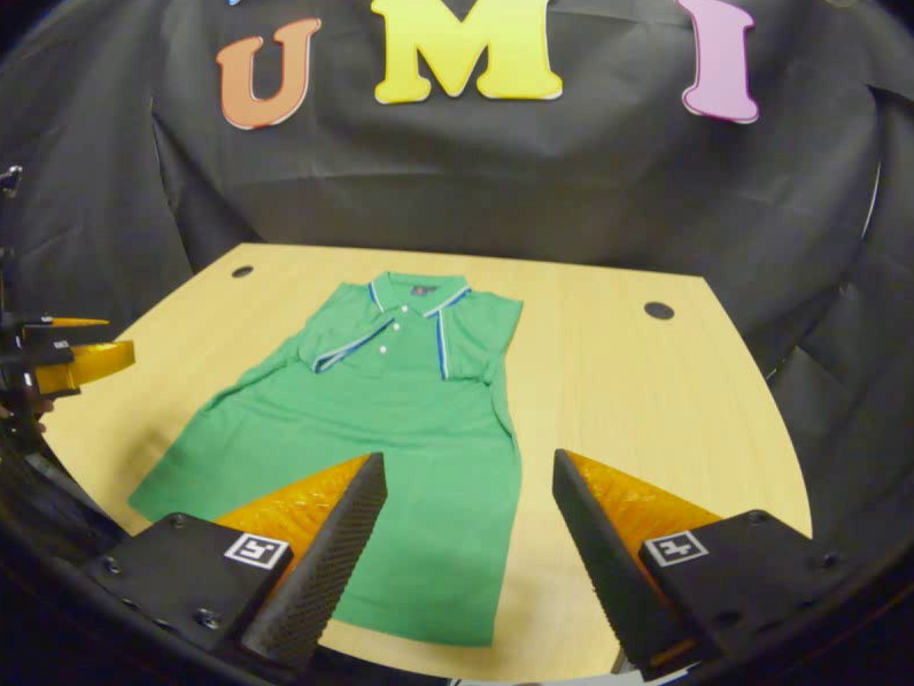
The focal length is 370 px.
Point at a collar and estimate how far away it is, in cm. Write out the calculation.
Position in the image: (394, 286)
Edge pixels: (369, 291), (461, 297)
Apparent size = sqrt((461 - 369)^2 + (297 - 291)^2) = 92 px
Physical size ≈ 15.5 cm
Depth = focal length * physical size / apparent size = 370 * 15.5 / 92 = 62.3 cm
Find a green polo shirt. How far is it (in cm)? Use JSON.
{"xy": [384, 380], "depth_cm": 42.9}
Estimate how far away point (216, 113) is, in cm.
64.0
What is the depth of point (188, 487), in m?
0.266
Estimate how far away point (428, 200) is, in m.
0.687
